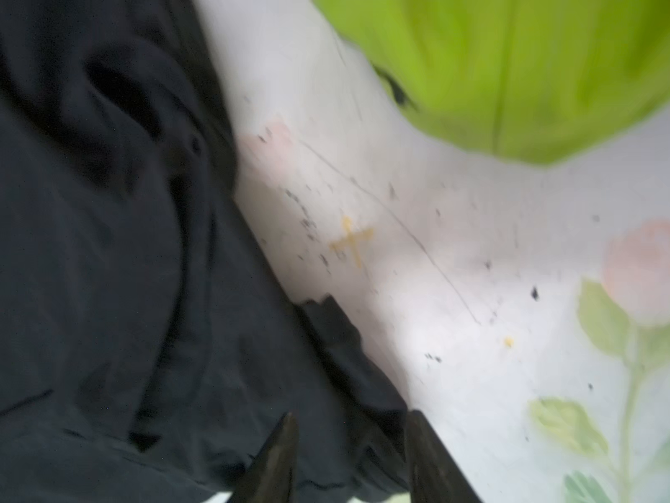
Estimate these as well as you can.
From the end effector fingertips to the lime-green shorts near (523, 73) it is 3.9 inches.
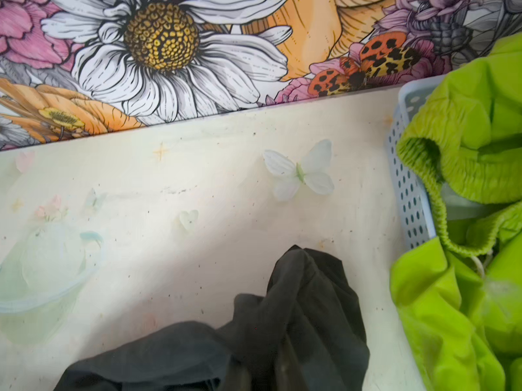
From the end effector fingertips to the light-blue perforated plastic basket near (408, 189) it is 9.3 inches.
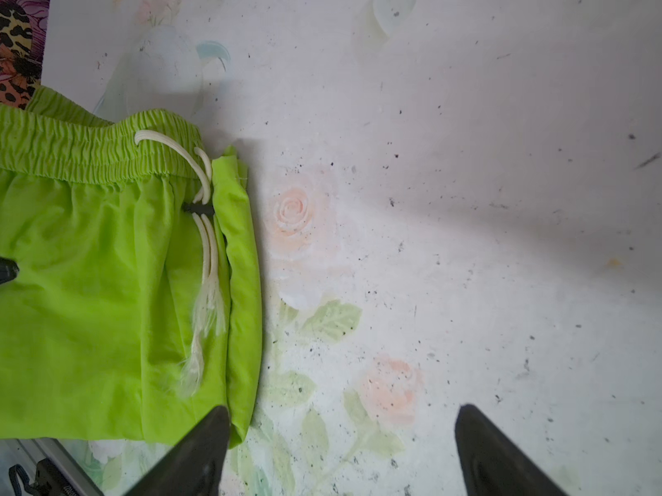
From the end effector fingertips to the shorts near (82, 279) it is 11.1 inches.
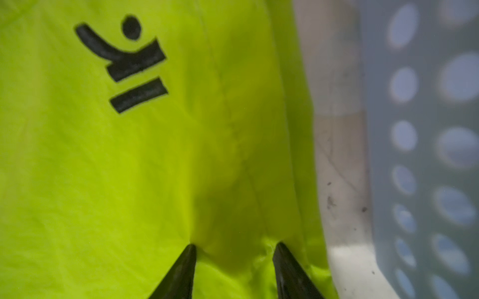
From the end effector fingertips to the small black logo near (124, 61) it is 4.1 inches.
